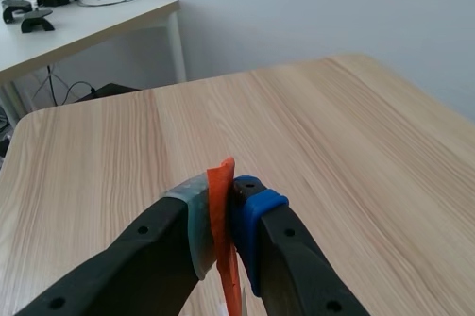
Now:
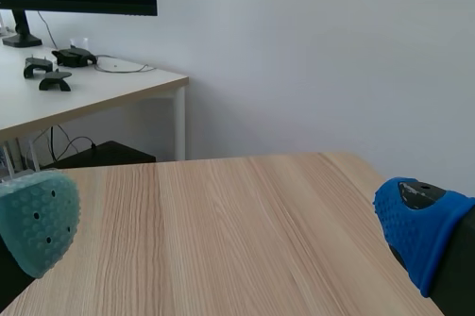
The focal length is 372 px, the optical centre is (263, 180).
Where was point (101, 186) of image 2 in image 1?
[97, 118]
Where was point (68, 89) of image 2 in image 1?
[52, 28]
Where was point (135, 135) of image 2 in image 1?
[134, 74]
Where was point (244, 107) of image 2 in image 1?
[242, 25]
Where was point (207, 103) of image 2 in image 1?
[202, 27]
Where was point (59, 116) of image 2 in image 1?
[47, 56]
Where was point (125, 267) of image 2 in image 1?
[129, 192]
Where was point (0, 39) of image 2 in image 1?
out of view
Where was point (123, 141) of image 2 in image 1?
[123, 82]
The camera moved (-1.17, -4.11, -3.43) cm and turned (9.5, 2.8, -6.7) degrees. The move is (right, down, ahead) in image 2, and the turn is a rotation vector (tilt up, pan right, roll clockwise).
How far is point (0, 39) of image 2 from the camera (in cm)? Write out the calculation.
Same point in image 1: out of view, so can't triangulate
Depth by eye: about 127.2 cm
